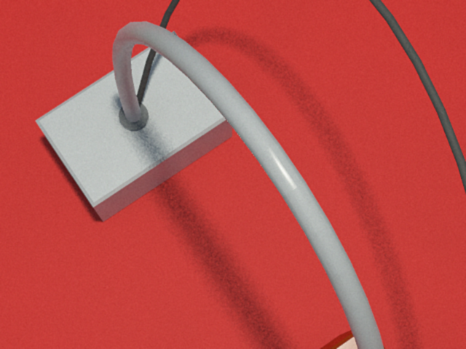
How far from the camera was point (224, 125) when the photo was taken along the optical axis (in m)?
0.744

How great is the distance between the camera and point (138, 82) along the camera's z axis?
732 mm

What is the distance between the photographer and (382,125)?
2.618 ft

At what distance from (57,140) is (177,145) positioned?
7.5 centimetres

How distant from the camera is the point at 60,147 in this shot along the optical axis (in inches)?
28.51

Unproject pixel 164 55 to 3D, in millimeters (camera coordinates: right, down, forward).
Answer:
(-27, -47, 460)

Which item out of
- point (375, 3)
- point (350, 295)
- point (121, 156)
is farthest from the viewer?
point (121, 156)

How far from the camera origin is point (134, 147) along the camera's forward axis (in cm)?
72.5

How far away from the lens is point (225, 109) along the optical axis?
1.384 ft

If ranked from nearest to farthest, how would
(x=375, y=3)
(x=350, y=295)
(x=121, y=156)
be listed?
(x=350, y=295)
(x=375, y=3)
(x=121, y=156)

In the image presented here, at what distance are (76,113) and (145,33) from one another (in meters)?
0.255

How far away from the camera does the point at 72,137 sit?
0.725 m

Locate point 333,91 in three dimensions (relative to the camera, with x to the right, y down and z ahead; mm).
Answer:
(70, -57, 802)

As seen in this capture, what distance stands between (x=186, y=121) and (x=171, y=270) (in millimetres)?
111

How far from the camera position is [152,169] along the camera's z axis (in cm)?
72.7

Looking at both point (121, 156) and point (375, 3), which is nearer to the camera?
point (375, 3)

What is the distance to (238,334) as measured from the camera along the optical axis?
2.529ft

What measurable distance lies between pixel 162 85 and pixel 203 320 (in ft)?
0.529

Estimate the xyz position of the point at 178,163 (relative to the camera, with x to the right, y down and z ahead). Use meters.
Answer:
(-0.036, -0.007, 0.763)

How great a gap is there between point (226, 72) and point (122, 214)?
0.123 metres

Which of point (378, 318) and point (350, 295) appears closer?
point (350, 295)

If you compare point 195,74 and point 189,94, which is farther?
point 189,94

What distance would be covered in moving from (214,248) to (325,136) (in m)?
0.109
